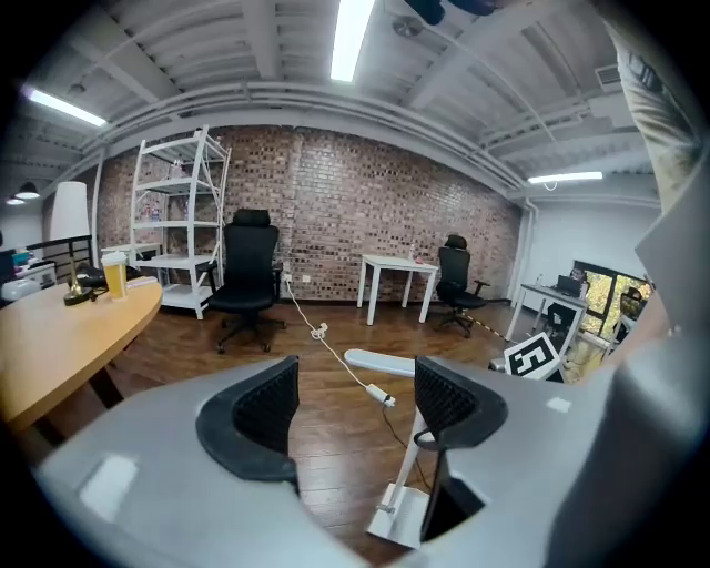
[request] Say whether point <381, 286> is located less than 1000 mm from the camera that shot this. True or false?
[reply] False.
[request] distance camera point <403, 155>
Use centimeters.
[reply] Approx. 197.1 cm.
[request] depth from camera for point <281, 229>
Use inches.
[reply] Approx. 74.1 in.
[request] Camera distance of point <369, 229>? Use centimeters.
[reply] Approx. 213.8 cm.
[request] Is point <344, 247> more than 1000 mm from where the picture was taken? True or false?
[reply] True.
